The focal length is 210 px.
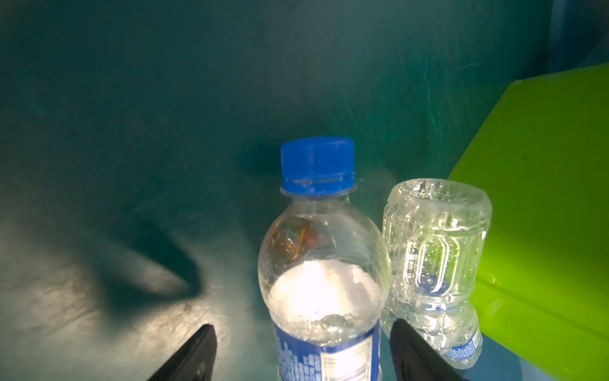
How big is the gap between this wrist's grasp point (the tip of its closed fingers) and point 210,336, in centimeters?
3.7

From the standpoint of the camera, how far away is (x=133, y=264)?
8.8cm

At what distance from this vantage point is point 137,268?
0.09 meters

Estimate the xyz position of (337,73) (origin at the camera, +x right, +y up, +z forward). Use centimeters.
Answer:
(2.0, 6.8, 11.6)

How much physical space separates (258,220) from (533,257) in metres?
0.19

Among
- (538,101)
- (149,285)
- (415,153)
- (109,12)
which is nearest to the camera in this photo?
(109,12)

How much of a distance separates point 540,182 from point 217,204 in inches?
9.43

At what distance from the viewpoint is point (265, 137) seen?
0.10m

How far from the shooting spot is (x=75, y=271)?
0.08m

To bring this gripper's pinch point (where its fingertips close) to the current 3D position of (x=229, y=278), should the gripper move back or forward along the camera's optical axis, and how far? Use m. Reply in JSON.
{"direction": "forward", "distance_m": 0.020}

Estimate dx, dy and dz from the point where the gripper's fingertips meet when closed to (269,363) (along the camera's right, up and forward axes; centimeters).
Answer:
(-2.1, -5.0, 5.4)

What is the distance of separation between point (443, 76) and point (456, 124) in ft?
0.16

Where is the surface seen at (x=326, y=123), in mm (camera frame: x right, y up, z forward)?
(15, 44, 121)

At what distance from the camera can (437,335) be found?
152mm

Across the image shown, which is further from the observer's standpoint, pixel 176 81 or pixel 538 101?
pixel 538 101

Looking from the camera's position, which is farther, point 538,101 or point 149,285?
point 538,101

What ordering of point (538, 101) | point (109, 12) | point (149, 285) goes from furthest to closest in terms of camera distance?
1. point (538, 101)
2. point (149, 285)
3. point (109, 12)

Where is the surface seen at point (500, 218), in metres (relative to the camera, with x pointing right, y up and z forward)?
(0.161, -0.008, 0.170)

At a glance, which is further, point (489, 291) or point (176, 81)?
point (489, 291)

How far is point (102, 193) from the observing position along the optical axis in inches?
3.04

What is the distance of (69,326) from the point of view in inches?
3.23

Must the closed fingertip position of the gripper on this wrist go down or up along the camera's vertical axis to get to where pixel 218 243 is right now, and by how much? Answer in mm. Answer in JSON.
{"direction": "up", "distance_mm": 34}

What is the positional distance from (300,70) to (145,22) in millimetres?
62

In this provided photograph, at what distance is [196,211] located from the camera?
0.10 metres

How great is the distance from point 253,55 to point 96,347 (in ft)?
0.43

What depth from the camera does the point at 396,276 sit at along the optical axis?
0.15m

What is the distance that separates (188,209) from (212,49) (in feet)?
0.20
